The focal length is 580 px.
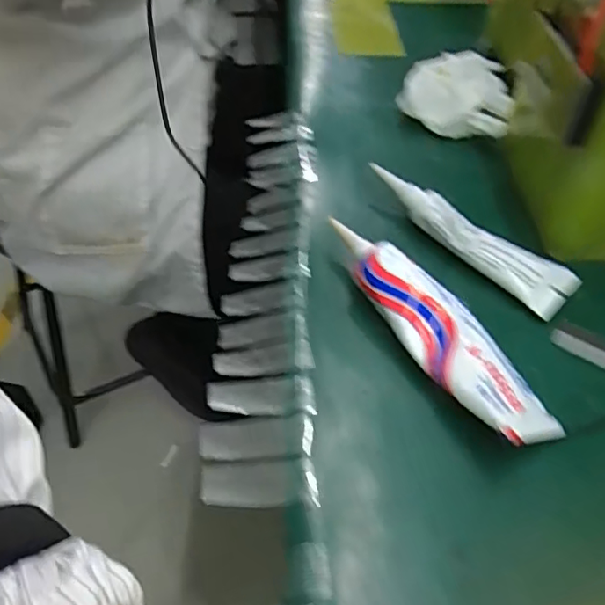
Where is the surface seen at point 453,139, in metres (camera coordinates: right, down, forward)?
(0.125, -0.135, 0.479)

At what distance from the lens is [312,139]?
476 mm

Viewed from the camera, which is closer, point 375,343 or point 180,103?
point 375,343

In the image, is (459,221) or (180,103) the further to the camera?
(180,103)

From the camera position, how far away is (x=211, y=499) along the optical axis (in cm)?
26.6

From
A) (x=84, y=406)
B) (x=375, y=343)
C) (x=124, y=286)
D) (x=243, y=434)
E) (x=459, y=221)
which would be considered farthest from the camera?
(x=84, y=406)

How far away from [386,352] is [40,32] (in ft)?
1.671

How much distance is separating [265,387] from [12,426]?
0.127 m

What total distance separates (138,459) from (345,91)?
76.1 centimetres

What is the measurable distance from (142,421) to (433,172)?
0.751 metres

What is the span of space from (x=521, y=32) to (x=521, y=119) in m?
0.231

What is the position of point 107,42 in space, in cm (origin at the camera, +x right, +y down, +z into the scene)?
(-21.6, -28.8, 64.0)

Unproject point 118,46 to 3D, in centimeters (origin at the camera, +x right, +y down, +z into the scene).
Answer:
(-20.7, -28.8, 64.9)

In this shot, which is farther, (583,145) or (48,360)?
(48,360)

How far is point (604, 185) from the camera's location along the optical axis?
1.155ft

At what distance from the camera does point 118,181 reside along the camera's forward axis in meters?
0.699

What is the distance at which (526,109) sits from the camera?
465 millimetres

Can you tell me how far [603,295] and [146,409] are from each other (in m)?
0.855

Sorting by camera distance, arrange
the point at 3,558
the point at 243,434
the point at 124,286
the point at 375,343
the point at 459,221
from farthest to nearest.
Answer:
the point at 124,286 → the point at 459,221 → the point at 375,343 → the point at 243,434 → the point at 3,558

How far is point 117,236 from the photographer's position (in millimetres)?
726

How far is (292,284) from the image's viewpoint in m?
0.354

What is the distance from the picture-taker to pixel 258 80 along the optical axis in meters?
0.948

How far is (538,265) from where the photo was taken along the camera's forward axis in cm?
35.7
